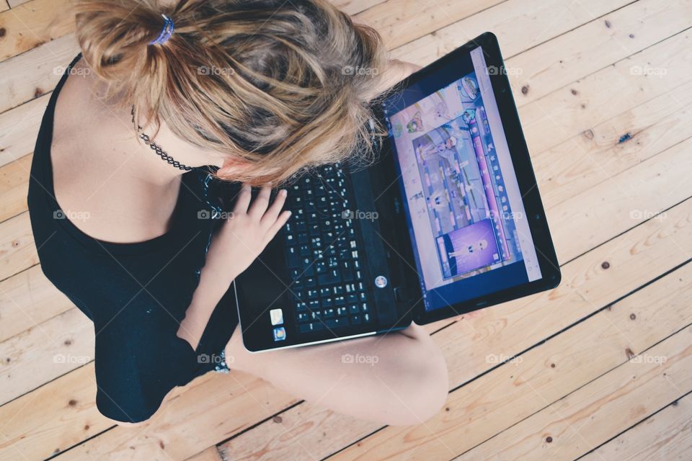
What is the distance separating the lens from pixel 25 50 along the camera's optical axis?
126cm

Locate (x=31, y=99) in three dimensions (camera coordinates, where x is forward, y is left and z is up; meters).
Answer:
(1.25, 0.87, 0.36)

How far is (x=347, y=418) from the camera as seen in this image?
1.21 metres

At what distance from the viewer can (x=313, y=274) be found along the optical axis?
0.86 metres

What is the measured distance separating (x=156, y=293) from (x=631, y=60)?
4.61 feet

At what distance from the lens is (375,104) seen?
88 cm

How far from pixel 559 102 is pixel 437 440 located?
1.00 meters

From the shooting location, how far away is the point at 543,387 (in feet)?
4.05

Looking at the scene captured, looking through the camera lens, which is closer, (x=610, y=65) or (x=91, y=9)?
(x=91, y=9)

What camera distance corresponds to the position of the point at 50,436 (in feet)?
3.81

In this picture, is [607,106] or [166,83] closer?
[166,83]

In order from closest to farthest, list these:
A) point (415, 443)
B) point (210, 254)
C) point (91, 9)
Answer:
point (91, 9), point (210, 254), point (415, 443)

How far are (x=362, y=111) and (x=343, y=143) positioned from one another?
0.20 feet

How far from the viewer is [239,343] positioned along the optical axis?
988 millimetres

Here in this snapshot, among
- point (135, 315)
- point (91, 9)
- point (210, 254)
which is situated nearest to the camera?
point (91, 9)

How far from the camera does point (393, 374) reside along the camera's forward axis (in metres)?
0.98

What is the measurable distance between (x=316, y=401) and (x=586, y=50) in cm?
122

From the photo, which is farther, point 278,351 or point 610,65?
point 610,65

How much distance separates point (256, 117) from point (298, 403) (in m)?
0.88

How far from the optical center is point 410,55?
1.29 meters

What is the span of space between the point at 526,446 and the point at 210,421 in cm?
85

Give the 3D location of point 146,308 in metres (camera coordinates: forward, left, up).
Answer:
(0.75, 0.33, -0.13)

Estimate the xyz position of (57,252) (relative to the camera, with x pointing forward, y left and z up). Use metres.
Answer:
(0.74, 0.47, -0.04)
